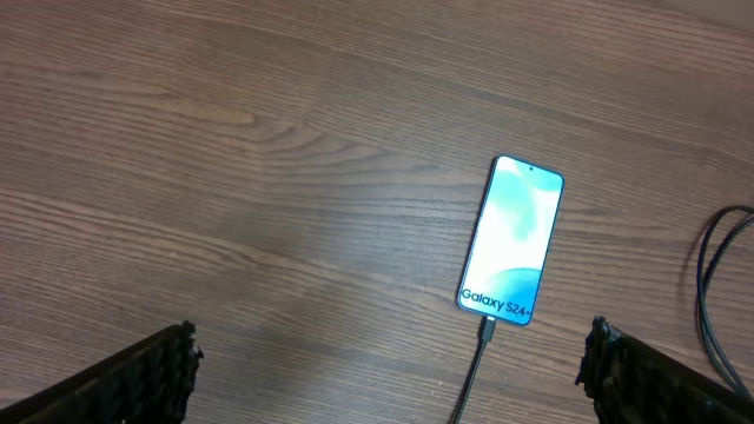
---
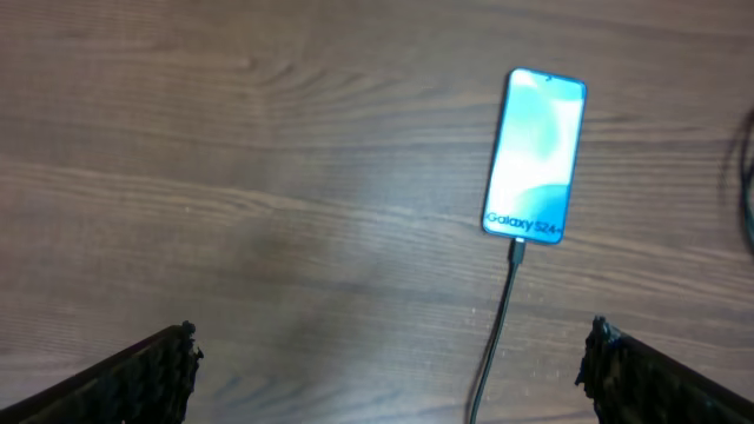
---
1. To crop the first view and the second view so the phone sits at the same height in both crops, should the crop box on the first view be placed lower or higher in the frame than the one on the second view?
lower
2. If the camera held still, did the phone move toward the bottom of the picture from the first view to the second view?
no
